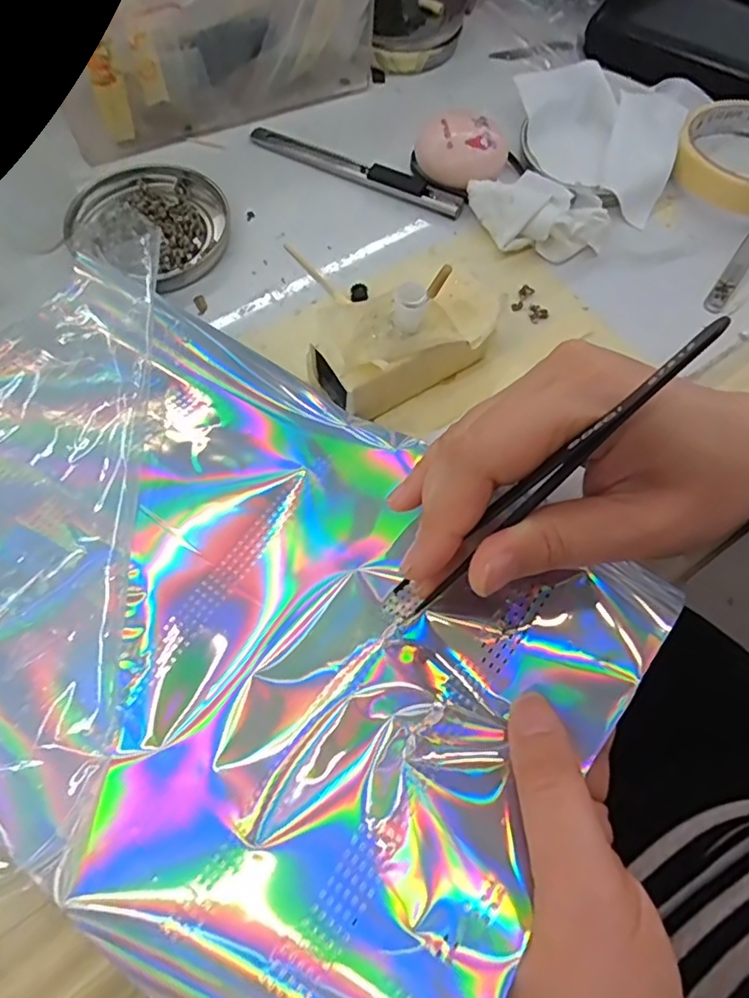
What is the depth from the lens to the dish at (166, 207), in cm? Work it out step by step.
Edges: (63, 229), (230, 229)
Physical size parallel to the image plane ≈ 8.6 cm
Apparent size = 230 - 63 = 167 px
Focal length ≈ 580 px
Distance from the camera = focal length × physical size / apparent size = 580 × 8.6 / 167 = 29.9 cm
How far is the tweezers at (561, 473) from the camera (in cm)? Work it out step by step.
Edges: (408, 614), (730, 318)
Physical size parallel to the image plane ≈ 12.9 cm
Apparent size = √((730 - 408)² + (614 - 318)²) = 437 px
Distance from the camera = focal length × physical size / apparent size = 580 × 12.9 / 437 = 17.1 cm
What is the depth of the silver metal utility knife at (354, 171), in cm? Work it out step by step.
Edges: (253, 130), (462, 208)
Physical size parallel to the image plane ≈ 12.3 cm
Apparent size = √((462 - 253)² + (208 - 130)²) = 223 px
Distance from the camera = focal length × physical size / apparent size = 580 × 12.3 / 223 = 32.0 cm
